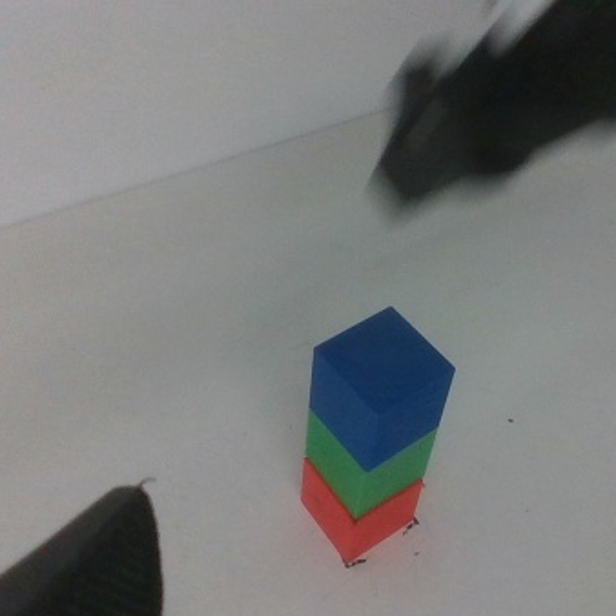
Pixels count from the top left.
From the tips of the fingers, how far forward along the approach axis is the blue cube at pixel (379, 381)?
25.9 cm.
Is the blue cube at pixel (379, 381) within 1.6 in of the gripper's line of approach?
No.
